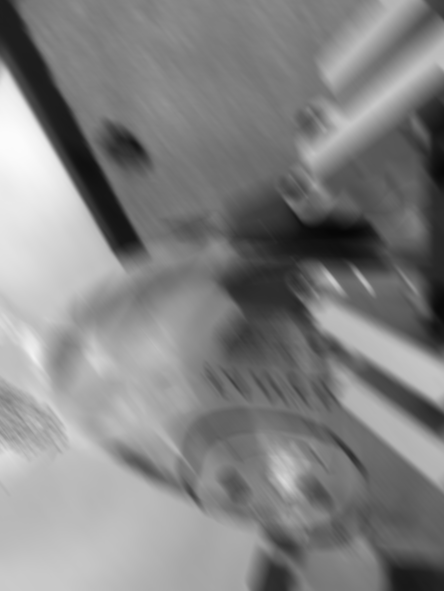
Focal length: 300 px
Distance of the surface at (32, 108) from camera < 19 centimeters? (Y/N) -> N
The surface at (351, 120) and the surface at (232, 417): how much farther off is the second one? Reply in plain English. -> The surface at (232, 417) sits 15.7 centimeters further back.
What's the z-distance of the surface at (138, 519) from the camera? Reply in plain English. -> It's 44.1 centimeters away.
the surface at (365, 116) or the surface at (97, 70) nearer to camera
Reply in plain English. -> Closer: the surface at (365, 116)
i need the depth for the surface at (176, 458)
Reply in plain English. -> Approximately 21.0 centimeters.
